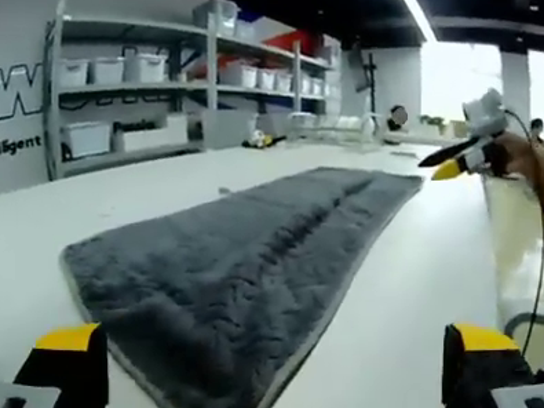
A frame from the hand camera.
(1) I need the actual distance from the grey towel at (240, 286) to the point at (75, 79), not the on-screen one.
[A] 337 cm [B] 233 cm [C] 161 cm
Solution: [B] 233 cm
(2) Please estimate how far the point at (395, 334) lies from the point at (455, 153).
[A] 22 cm [B] 40 cm
Solution: [B] 40 cm
(3) How far away does the grey towel at (240, 286) sit from the point where this was shot?
[A] 12 cm [B] 3 cm [C] 25 cm [D] 6 cm
Solution: [C] 25 cm
(4) Is the gap between the camera and the point at (167, 303) smaller than 10 cm?
[A] Yes [B] No
Solution: [B] No
(5) Need the farther of the point at (75, 79) and the point at (455, 153) from the camera.
[A] the point at (455, 153) [B] the point at (75, 79)
Solution: [B] the point at (75, 79)
(6) What is the direct line distance between the point at (331, 297) and the point at (167, 303)?
[A] 7 cm [B] 26 cm [C] 14 cm
Solution: [C] 14 cm
